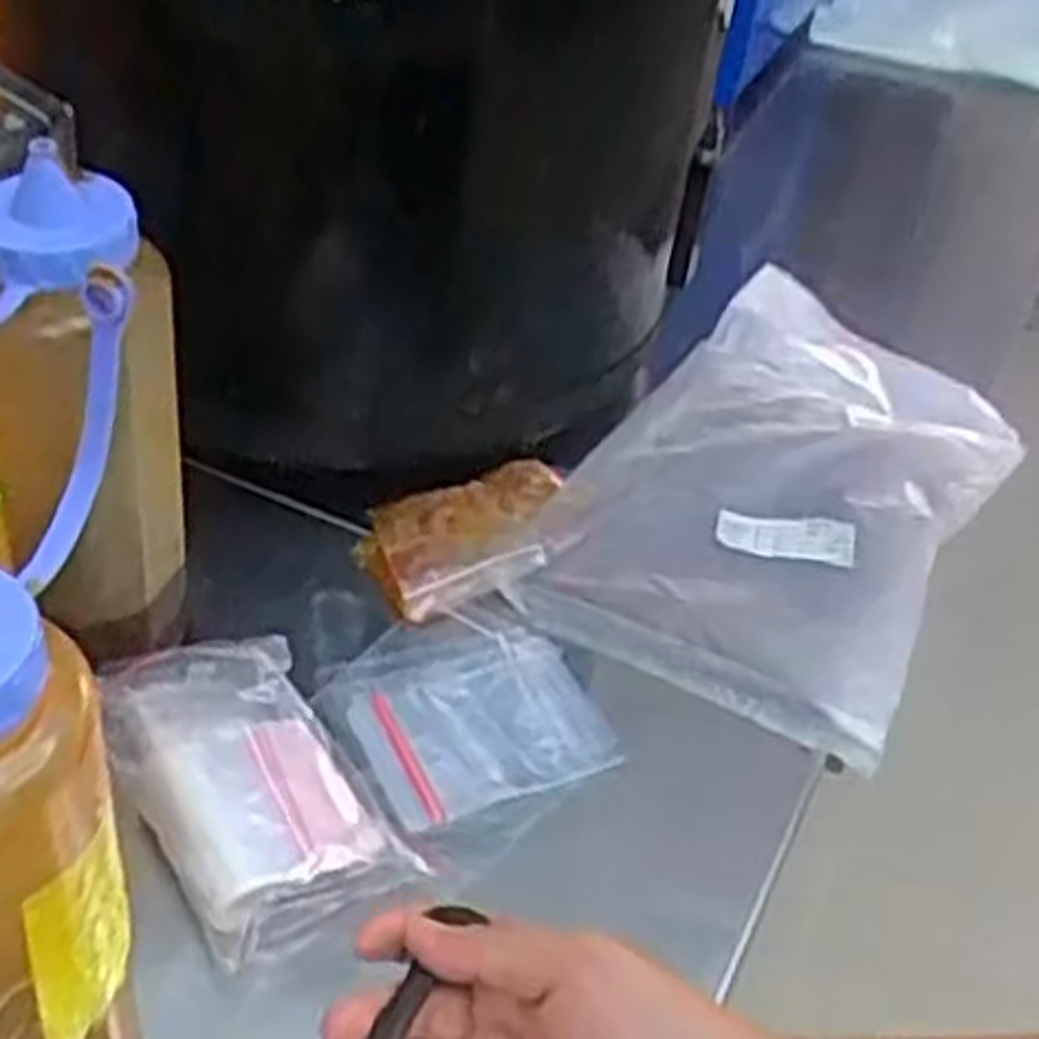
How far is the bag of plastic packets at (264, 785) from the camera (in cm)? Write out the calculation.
Opposite edges: (155, 652), (313, 943)
True size ≈ 13.2 cm
Size in pixels = √((313 - 155)² + (943 - 652)²) = 331 px
Focal length ≈ 1450 px
Depth = focal length × true size / size in pixels = 1450 × 13.2 / 331 = 57.8 cm
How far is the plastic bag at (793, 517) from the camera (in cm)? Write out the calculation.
Opposite edges: (784, 270), (603, 654)
True size ≈ 21.7 cm
Size in pixels = √((784 - 603)² + (654 - 270)²) = 425 px
Depth = focal length × true size / size in pixels = 1450 × 21.7 / 425 = 74.0 cm
